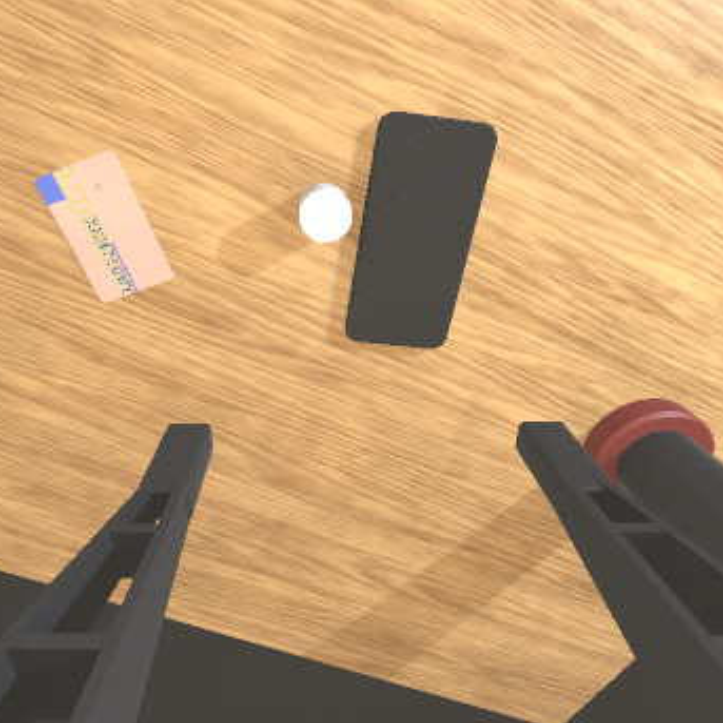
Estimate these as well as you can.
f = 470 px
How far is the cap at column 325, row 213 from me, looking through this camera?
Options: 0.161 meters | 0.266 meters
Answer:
0.266 meters
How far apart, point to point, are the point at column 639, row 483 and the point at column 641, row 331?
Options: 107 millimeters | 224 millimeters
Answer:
107 millimeters
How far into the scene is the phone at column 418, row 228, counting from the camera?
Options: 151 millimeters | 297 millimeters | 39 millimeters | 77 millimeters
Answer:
297 millimeters
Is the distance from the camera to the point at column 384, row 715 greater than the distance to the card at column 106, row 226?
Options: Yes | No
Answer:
Yes
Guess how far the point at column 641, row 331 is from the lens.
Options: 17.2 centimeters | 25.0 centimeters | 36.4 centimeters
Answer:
36.4 centimeters
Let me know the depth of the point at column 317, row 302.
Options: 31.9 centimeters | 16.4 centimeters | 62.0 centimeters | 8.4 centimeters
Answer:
31.9 centimeters
